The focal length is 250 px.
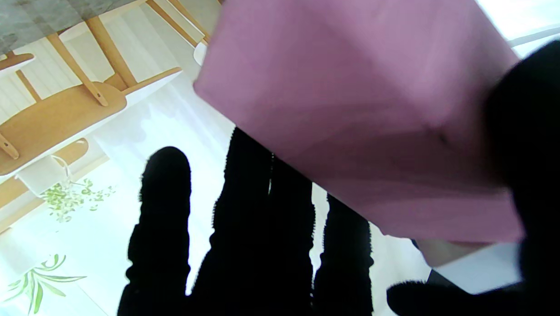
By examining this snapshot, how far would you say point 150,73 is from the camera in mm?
370

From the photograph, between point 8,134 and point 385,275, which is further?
point 385,275

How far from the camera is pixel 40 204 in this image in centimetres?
30.2

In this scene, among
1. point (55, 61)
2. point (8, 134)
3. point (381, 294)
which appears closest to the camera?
point (8, 134)

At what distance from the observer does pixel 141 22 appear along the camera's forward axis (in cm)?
37.3

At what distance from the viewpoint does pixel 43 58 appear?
0.317 metres

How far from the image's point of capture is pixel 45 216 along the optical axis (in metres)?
0.303

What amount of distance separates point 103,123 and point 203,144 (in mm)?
136

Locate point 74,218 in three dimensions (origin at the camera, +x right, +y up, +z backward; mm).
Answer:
(-266, -79, -314)

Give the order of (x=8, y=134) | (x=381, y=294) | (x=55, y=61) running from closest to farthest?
(x=8, y=134), (x=55, y=61), (x=381, y=294)

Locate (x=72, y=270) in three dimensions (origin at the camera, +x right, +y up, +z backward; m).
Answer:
(-0.267, -0.144, -0.311)

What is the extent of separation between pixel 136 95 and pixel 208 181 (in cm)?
16.4

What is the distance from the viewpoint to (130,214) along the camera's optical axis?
1.118ft

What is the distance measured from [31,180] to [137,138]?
129 millimetres

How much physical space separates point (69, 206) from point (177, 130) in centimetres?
16.9

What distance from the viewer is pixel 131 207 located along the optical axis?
0.342 m

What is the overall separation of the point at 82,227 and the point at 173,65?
26.0 cm

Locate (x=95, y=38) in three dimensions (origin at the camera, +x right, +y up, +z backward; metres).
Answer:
(-0.259, 0.167, -0.344)

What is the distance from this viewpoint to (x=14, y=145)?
0.966ft

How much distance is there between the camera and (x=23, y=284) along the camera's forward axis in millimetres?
292

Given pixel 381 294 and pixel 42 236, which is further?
pixel 381 294

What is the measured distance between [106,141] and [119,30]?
0.537 feet

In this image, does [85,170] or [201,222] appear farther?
[201,222]
